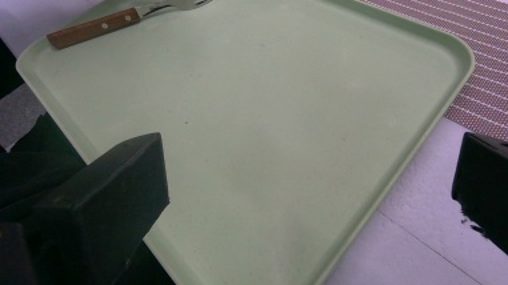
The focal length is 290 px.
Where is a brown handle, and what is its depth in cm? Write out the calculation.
Position in the image: (66, 37)
Endpoints: (51, 42), (136, 14)
Size in the image = sqrt((136 - 51)^2 + (42 - 14)^2) = 89 px
True size ≈ 9.4 cm
Distance from the camera = focal length * true size / size in the image = 290 * 9.4 / 89 = 30.6 cm
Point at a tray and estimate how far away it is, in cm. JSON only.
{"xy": [294, 87], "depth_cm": 24.5}
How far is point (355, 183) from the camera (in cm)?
19.1
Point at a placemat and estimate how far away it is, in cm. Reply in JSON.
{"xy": [495, 4], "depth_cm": 26.9}
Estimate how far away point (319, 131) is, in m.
0.217
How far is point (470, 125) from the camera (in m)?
0.205
